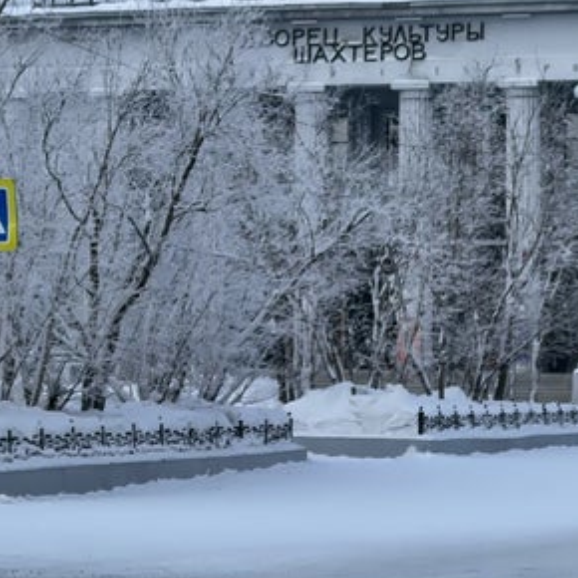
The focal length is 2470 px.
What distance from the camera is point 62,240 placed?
1309 inches

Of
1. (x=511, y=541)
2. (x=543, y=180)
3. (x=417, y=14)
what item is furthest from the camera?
(x=417, y=14)

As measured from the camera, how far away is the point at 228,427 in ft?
114

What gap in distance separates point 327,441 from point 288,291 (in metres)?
5.12

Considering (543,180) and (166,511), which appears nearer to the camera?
(166,511)

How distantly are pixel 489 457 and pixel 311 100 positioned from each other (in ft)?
119

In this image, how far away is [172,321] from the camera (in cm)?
3511

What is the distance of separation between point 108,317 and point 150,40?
969 centimetres

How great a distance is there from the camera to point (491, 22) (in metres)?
78.2

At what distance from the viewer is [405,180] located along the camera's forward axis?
5533 cm

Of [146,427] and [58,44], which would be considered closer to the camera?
[146,427]

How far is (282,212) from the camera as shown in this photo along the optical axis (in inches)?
1619

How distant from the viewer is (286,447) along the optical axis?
3650cm

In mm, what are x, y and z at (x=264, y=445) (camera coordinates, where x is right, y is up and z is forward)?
(-362, -2264, 35954)

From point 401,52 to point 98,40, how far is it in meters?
22.7

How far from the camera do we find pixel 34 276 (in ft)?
106

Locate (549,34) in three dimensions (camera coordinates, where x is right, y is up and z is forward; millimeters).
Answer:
(8148, 7958, 77447)

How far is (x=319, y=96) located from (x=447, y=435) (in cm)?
3523

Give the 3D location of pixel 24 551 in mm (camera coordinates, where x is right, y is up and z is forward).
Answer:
(-2292, -2273, 21515)

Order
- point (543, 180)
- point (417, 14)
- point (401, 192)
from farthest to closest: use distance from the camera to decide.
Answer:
point (417, 14) → point (543, 180) → point (401, 192)

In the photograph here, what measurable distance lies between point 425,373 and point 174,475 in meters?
20.3

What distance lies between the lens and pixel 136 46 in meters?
78.1

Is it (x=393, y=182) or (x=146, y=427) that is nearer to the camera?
(x=146, y=427)
